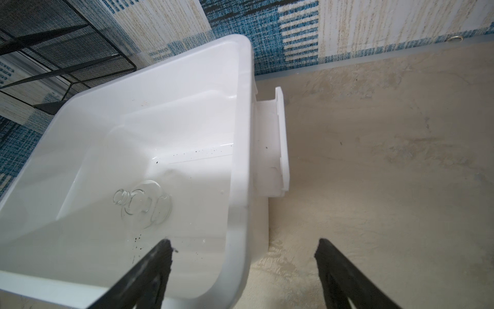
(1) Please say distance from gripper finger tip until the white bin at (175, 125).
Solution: I estimate 26.7 centimeters.
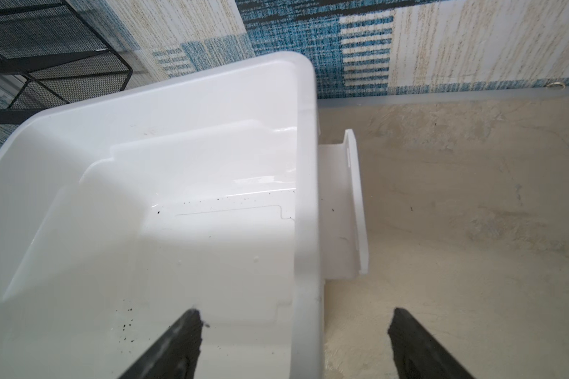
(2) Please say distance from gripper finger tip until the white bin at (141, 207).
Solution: I estimate 38.5 centimeters.
